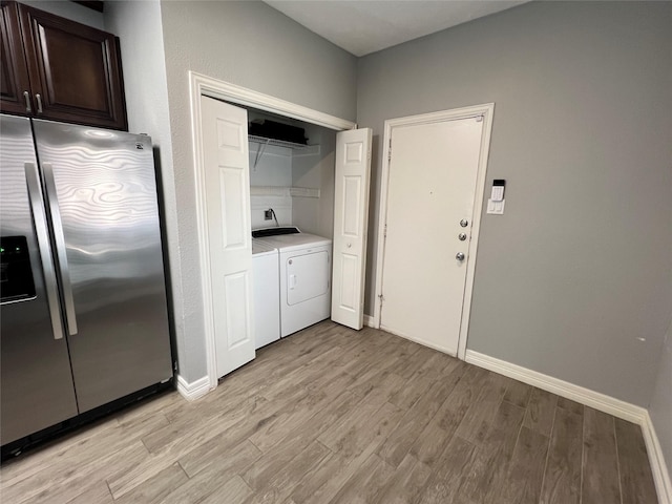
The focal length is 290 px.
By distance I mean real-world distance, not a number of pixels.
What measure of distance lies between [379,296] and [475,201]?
4.17ft

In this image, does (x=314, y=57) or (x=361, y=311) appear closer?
(x=314, y=57)

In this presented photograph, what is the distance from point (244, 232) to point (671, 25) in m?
2.73

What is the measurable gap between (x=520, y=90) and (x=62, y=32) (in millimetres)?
2856

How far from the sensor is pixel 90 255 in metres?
1.56

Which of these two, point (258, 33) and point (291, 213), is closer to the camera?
point (258, 33)

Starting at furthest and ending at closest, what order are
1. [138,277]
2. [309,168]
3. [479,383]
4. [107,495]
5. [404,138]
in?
1. [309,168]
2. [404,138]
3. [479,383]
4. [138,277]
5. [107,495]

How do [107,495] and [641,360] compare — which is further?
[641,360]

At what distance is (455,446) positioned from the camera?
1.64 metres

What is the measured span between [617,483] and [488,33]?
9.15 ft

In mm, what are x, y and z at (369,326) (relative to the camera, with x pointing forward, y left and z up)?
(3100, -349, -781)

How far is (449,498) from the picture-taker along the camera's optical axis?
136 centimetres

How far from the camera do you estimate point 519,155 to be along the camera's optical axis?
2066 mm

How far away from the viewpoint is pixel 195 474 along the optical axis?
145cm

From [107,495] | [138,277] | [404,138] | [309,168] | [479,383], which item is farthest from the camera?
[309,168]

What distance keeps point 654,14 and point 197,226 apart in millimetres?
2828

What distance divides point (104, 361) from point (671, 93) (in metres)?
3.50

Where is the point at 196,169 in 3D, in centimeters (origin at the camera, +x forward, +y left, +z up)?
(178, 84, 50)

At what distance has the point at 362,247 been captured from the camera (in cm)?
282

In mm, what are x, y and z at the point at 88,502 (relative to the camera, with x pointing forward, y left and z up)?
(1307, 1100, -1114)

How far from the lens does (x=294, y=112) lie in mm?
2283

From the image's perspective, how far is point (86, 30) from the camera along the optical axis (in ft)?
5.77

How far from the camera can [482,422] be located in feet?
5.97
